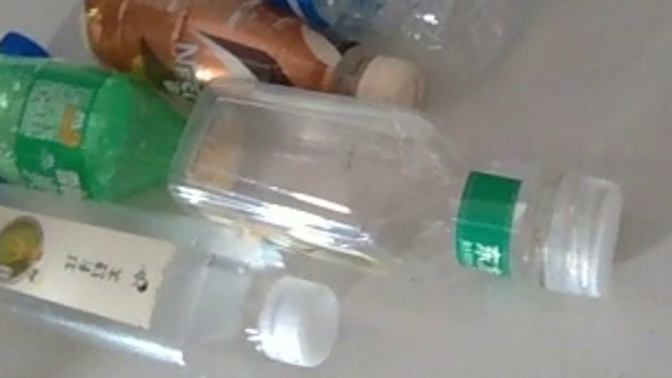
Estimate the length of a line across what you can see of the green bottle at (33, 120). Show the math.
Physical span ≈ 5.6 cm
Edge pixels: (21, 182), (47, 58)
Span in pixels = √((47 − 21)² + (182 − 58)²) = 127 px
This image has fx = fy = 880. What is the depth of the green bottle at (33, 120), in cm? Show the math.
Depth = focal length × physical span / span in pixels = 880 × 5.6 / 127 = 38.8 cm
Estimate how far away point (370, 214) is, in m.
0.306
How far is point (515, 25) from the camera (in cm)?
36.6
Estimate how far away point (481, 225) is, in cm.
29.5
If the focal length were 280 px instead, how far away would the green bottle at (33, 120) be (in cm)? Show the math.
Depth = focal length × physical span / span in pixels = 280 × 5.6 / 127 = 12.3 cm
